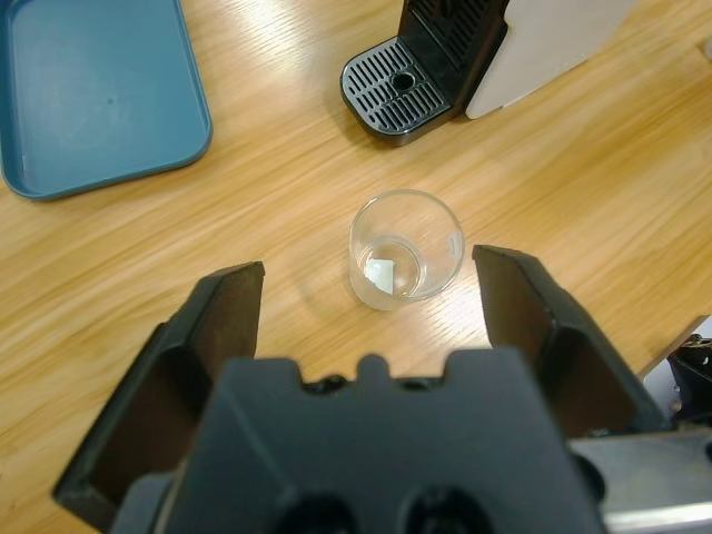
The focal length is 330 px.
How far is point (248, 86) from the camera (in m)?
0.297
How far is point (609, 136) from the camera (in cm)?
32.3
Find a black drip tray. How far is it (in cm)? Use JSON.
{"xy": [389, 91], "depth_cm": 28.4}
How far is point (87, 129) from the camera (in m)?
0.276
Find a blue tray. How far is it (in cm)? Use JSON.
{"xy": [105, 106], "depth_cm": 28.0}
